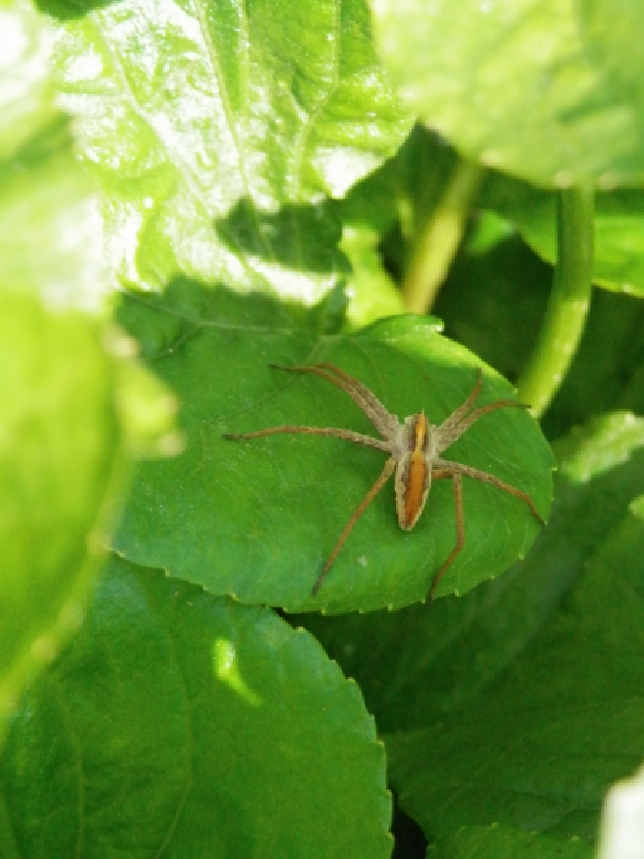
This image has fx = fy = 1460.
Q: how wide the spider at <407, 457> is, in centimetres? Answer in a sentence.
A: The span of the spider at <407, 457> from edge to edge is 3.4cm.
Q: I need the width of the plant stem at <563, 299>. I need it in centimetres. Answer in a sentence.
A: Width-wise, the plant stem at <563, 299> comes in at 0.4cm.
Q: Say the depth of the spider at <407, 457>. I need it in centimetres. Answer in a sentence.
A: The depth of the spider at <407, 457> is 15.5cm.
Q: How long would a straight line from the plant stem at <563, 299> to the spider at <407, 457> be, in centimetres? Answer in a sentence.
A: Measured in 3D, the distance from the plant stem at <563, 299> to the spider at <407, 457> is 2.5cm.
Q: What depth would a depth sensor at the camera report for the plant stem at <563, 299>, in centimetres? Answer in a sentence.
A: The plant stem at <563, 299> has a depth from the camera of 16.0cm.
